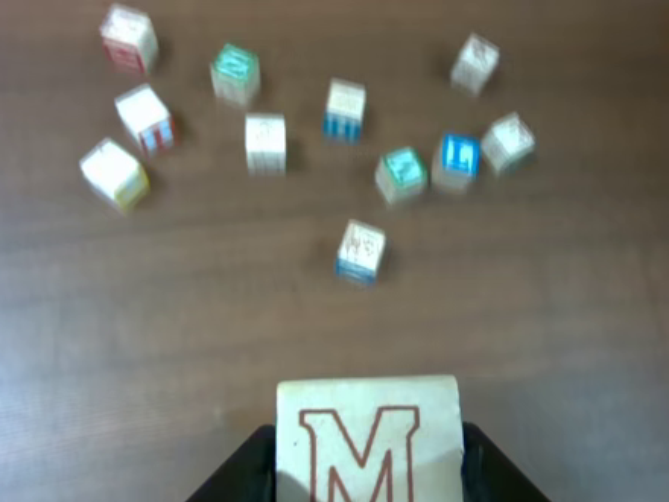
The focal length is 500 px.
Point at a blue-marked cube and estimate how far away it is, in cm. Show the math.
Position in the image: (347, 93)
Edge pixels: (340, 139), (350, 82)
Apparent size = sqrt((350 - 340)^2 + (139 - 82)^2) = 58 px
Actual size: about 4.7 cm
Depth = focal length * actual size / apparent size = 500 * 4.7 / 58 = 40.5 cm
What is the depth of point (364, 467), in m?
0.08
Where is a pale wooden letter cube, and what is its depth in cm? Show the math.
Position in the image: (367, 434)
Edge pixels: (277, 461), (461, 461)
Apparent size = 461 - 277 = 184 px
Actual size: about 3.1 cm
Depth = focal length * actual size / apparent size = 500 * 3.1 / 184 = 8.4 cm
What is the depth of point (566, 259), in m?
0.43
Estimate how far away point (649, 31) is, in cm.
53.9
